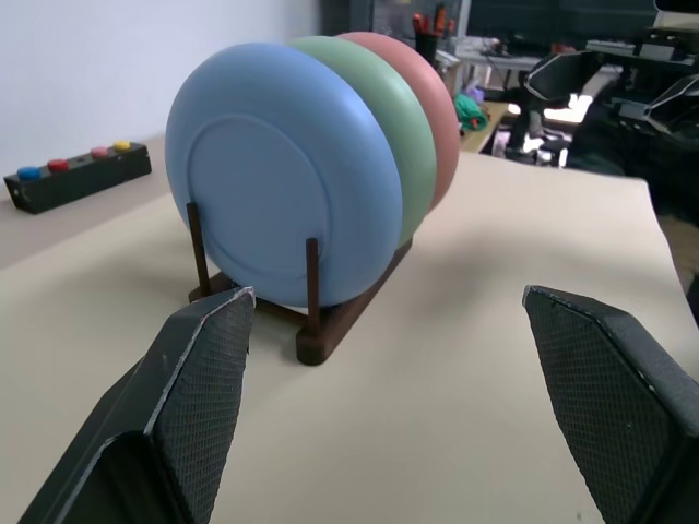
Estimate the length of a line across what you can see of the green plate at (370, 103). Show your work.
Real span ≈ 14.4 cm
Edge pixels: (335, 38), (428, 209)
Span in pixels = √((428 - 335)² + (209 - 38)²) = 195 px
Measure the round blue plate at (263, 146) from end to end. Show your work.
Real span ≈ 17.5 cm
Edge pixels: (205, 62), (363, 290)
Span in pixels = √((363 - 205)² + (290 - 62)²) = 277 px
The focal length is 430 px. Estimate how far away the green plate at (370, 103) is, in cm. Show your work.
Distance = focal length × real span / span in pixels = 430 × 14.4 / 195 = 31.8 cm
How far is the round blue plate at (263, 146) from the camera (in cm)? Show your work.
Distance = focal length × real span / span in pixels = 430 × 17.5 / 277 = 27.2 cm
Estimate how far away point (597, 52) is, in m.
0.306
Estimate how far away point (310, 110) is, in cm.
23.8
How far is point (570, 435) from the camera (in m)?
0.083
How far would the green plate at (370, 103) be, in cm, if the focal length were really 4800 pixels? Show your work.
Distance = focal length × real span / span in pixels = 4800 × 14.4 / 195 = 354.5 cm
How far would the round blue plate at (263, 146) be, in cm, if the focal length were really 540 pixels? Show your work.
Distance = focal length × real span / span in pixels = 540 × 17.5 / 277 = 34.1 cm
